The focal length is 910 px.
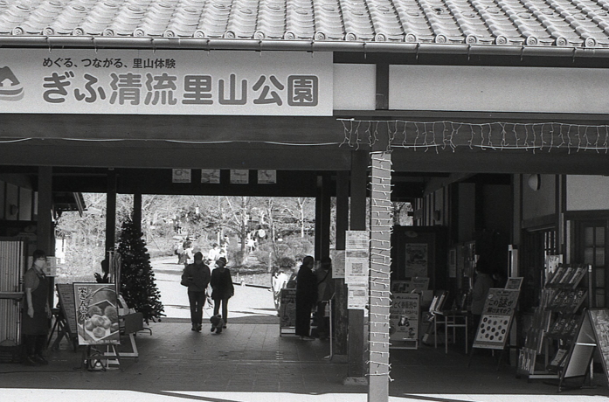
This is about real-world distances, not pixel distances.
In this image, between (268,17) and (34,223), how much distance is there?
32.6 ft

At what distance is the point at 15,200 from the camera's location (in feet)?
60.4

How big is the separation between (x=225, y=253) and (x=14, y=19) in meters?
34.1

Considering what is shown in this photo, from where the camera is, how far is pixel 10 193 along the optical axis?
1800 cm

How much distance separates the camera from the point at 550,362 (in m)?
11.7

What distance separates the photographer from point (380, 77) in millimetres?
8729

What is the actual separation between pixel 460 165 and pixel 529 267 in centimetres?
335

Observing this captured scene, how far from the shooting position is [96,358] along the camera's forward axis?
12.2m

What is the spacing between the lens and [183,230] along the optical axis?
4999 cm

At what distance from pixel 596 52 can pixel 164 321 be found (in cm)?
1516

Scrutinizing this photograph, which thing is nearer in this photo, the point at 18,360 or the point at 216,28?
the point at 216,28

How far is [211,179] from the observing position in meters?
17.8

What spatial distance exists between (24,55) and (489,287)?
828 centimetres

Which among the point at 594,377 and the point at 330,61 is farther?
the point at 594,377

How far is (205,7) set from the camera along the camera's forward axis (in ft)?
30.5

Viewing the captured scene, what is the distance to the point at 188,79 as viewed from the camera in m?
8.66

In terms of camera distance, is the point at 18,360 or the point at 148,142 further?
the point at 18,360

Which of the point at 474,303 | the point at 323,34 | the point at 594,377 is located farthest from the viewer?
the point at 474,303

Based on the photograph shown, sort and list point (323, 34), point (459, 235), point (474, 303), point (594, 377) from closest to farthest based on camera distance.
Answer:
1. point (323, 34)
2. point (594, 377)
3. point (474, 303)
4. point (459, 235)

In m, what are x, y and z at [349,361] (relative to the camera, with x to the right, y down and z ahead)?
(0.54, 1.93, 10.93)

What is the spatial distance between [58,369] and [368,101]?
241 inches

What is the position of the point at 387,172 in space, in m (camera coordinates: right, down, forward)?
(0.81, -0.28, 8.85)

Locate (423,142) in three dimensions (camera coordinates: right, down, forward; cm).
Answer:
(115, -57, 876)
